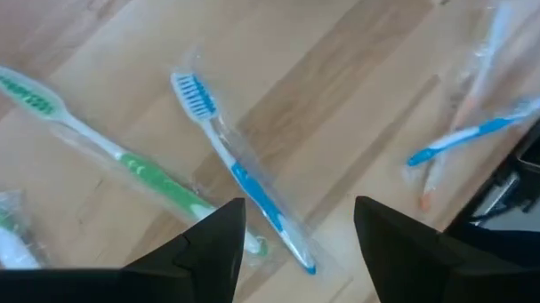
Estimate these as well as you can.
- how far do I still have to push forward to be even with the blue-and-white toothbrush at 468,133
A: 62.5 centimeters
B: 14.0 centimeters
C: 23.1 centimeters
D: 38.0 centimeters
- B
- Does the blue-and-white toothbrush at 468,133 lie left or right of the jaws?
A: right
B: left
- A
